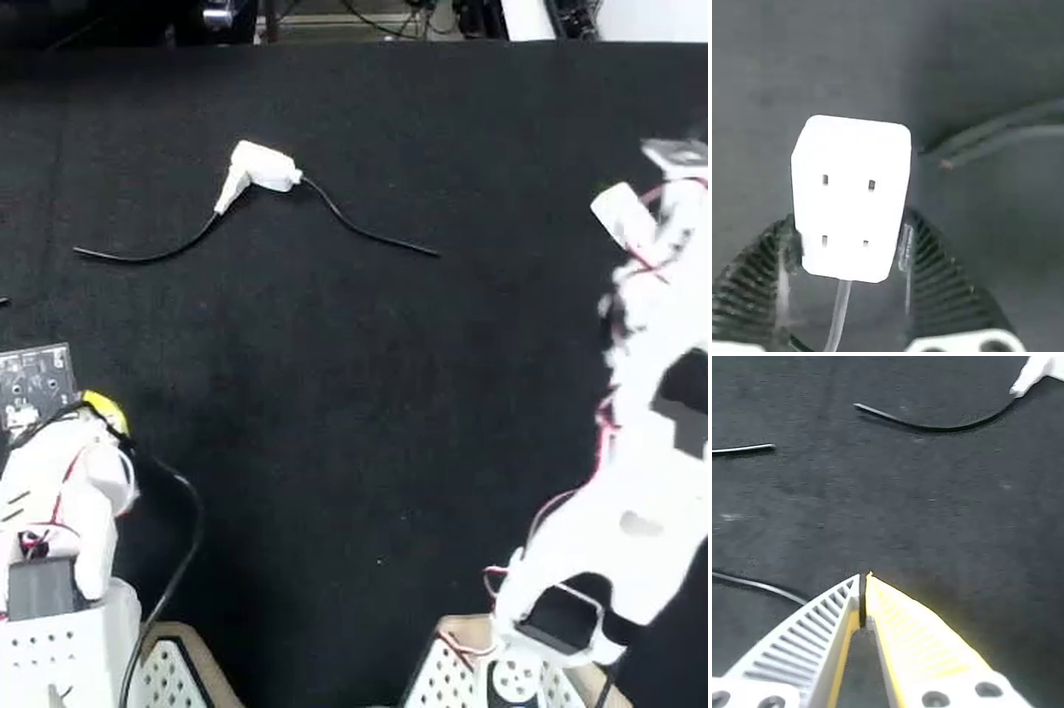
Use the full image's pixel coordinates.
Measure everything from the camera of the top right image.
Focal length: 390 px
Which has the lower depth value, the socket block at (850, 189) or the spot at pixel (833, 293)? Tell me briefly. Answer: Looks like the socket block at (850, 189).
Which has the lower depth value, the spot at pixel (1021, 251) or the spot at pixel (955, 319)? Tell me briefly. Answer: Looks like the spot at pixel (955, 319).
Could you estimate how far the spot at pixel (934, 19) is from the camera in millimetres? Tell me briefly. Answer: Roughly 142 mm from the viewpoint.
